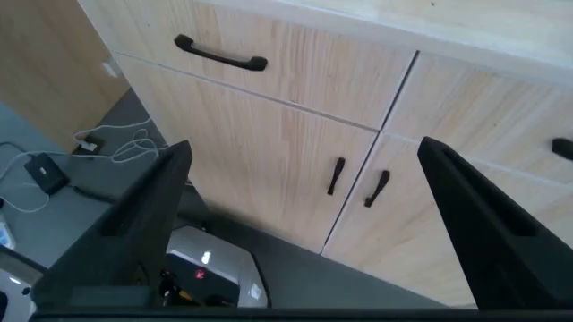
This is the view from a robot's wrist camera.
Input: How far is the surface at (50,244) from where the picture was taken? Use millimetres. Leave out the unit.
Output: 1178
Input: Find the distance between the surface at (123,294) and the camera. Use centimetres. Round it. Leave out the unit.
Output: 6
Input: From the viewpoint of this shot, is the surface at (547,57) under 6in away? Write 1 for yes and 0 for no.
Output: 0
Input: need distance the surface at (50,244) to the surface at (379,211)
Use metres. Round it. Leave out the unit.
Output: 1.28
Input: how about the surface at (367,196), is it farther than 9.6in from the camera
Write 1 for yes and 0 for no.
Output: 1
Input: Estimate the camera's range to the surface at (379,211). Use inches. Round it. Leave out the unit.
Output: 26
